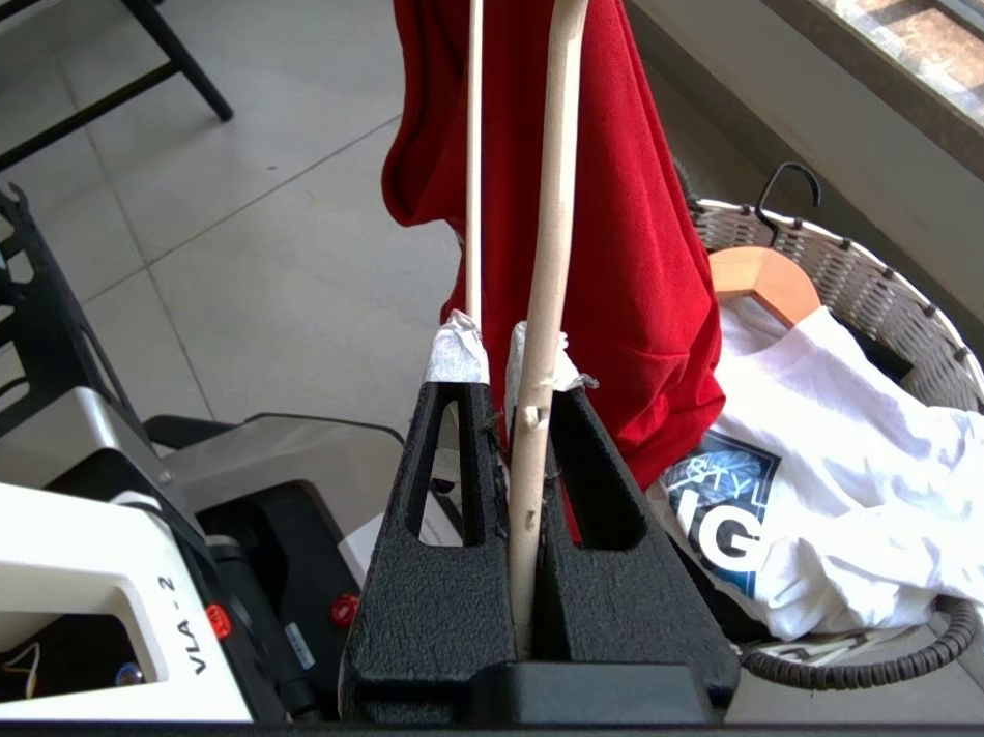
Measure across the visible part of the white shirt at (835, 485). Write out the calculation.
Actual size ≈ 18.8 cm
Opposite edges: (744, 607), (906, 391)
Apparent size = sqrt((906 - 744)^2 + (607 - 391)^2) = 270 px
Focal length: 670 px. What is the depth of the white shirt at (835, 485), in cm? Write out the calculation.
Depth = focal length * actual size / apparent size = 670 * 18.8 / 270 = 46.7 cm
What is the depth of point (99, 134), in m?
1.23
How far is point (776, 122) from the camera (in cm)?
87.0
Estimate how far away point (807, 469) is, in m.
0.46
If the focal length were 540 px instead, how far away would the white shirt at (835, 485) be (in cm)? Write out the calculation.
Depth = focal length * actual size / apparent size = 540 * 18.8 / 270 = 37.6 cm
